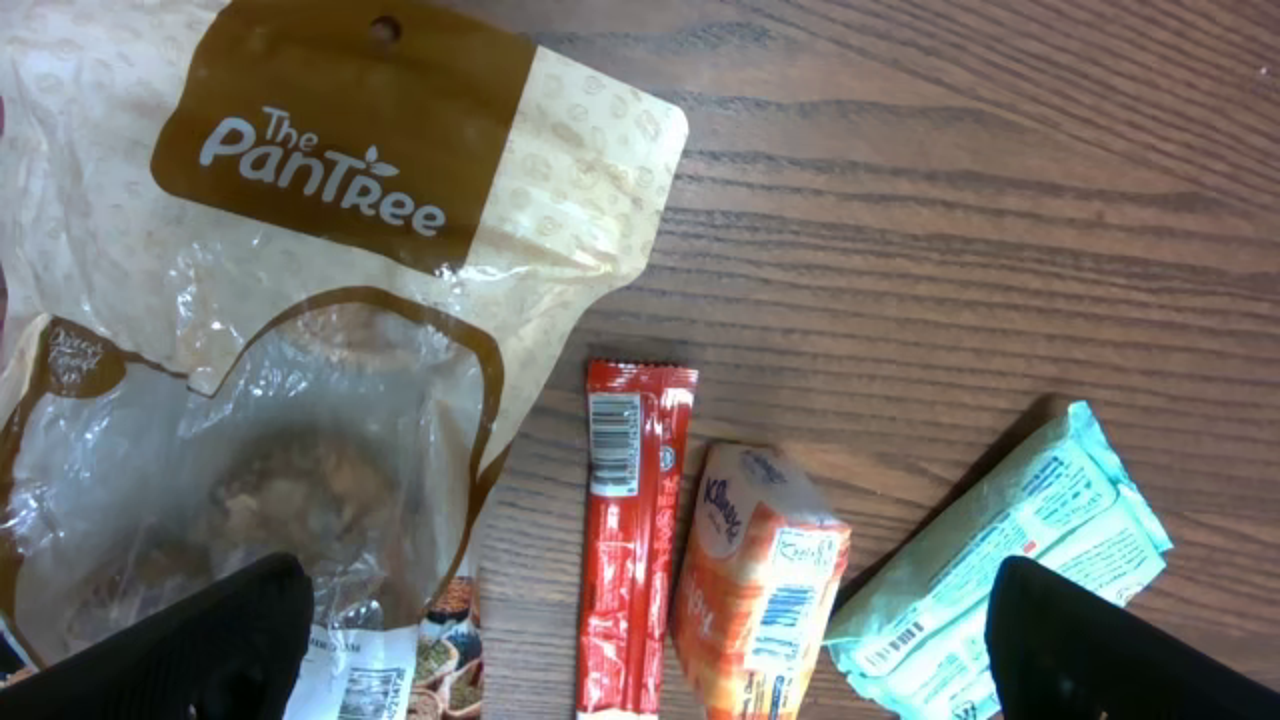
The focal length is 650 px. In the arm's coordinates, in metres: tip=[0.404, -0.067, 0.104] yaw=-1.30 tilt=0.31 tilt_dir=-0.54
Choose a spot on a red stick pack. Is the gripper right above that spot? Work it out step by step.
Red stick pack: pixel (637, 393)
Spot straight below the gripper: (556, 386)
Offset right in the image: about 0.023 m
Offset up in the image: about -0.001 m
Image right, in the arm's axes = (cos(yaw), sin(yaw)) = (cos(-1.30), sin(-1.30)) = (0.267, -0.964)
Image up, in the arm's axes = (-sin(yaw), cos(yaw)) = (0.964, 0.267)
Move = offset right * image right + offset up * image up = 0.023 * (0.267, -0.964) + (-0.001) * (0.964, 0.267) = (0.005, -0.022) m
Goal = tip + move = (0.404, -0.067) + (0.005, -0.022) = (0.409, -0.089) m
Length of the move = sqrt(0.005^2 + (-0.022)^2) = 0.023 m
Lined up (within 0.02 m)? 0.023 >= 0.02, so no
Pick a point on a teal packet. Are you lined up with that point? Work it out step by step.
Teal packet: pixel (1055, 509)
Spot straight below the gripper: (556, 386)
Offset right in the image: about 0.169 m
Offset up in the image: about -0.047 m
Image right, in the arm's axes = (cos(yaw), sin(yaw)) = (cos(-1.30), sin(-1.30)) = (0.267, -0.964)
Image up, in the arm's axes = (-sin(yaw), cos(yaw)) = (0.964, 0.267)
Move = offset right * image right + offset up * image up = 0.169 * (0.267, -0.964) + (-0.047) * (0.964, 0.267) = (0.000, -0.175) m
Goal = tip + move = (0.404, -0.067) + (0.000, -0.175) = (0.404, -0.242) m
Length of the move = sqrt(0.000^2 + (-0.175)^2) = 0.175 m
Lined up (within 0.02 m)? 0.175 >= 0.02, so no
